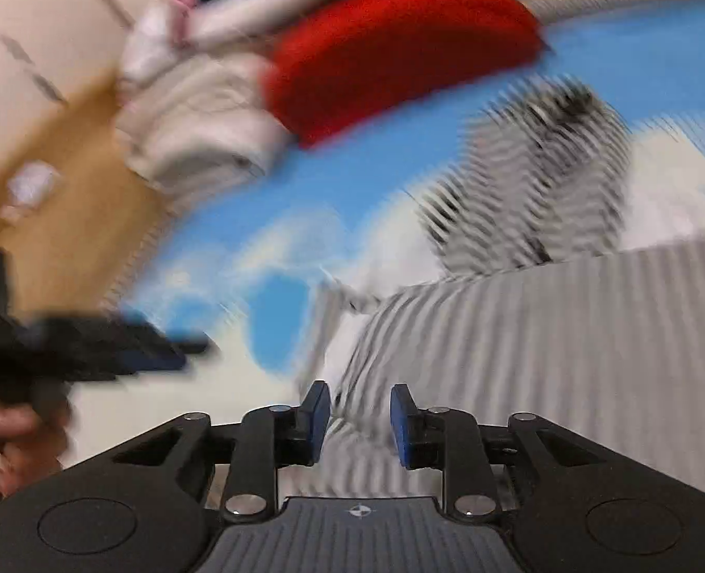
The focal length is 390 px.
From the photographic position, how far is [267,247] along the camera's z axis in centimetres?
62.9

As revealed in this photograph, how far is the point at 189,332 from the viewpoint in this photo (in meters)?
0.597

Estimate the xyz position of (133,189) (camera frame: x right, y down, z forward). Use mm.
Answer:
(-742, -332, 1139)

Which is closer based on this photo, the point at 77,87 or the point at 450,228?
the point at 450,228

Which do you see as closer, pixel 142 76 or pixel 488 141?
pixel 488 141

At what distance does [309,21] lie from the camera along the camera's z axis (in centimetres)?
68.1

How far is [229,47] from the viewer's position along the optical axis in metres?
0.780

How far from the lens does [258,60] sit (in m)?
0.799

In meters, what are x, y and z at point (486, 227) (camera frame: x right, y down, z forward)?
(0.127, -0.057, 0.353)

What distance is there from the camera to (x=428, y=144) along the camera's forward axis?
56.8 cm

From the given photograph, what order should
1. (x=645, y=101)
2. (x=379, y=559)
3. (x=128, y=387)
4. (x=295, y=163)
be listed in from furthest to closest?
(x=295, y=163), (x=128, y=387), (x=645, y=101), (x=379, y=559)

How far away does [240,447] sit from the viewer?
0.249 ft

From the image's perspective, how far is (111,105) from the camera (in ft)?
3.471

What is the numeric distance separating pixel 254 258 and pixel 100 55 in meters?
1.276

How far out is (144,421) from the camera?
504mm

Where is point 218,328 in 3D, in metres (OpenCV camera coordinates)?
(-0.199, 0.060, 0.549)

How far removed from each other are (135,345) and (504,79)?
69.1 cm

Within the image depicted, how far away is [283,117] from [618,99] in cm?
67.4

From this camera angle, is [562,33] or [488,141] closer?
[488,141]

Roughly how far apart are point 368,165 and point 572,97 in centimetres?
35.6

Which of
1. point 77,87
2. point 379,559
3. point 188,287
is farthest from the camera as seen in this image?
point 77,87

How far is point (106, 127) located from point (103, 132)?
2.1 centimetres

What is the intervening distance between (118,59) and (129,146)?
1.424 feet
